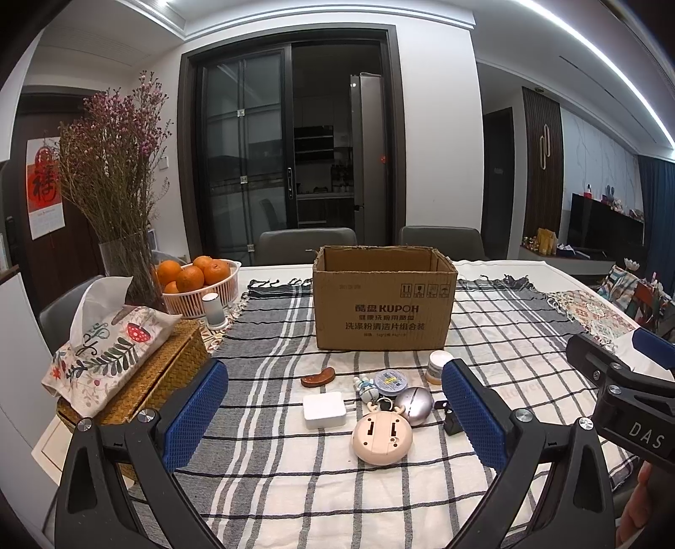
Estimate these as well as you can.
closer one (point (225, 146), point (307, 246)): Point (307, 246)
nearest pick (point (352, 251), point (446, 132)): Point (352, 251)
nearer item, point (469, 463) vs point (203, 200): Point (469, 463)
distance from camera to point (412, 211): 1.61 m
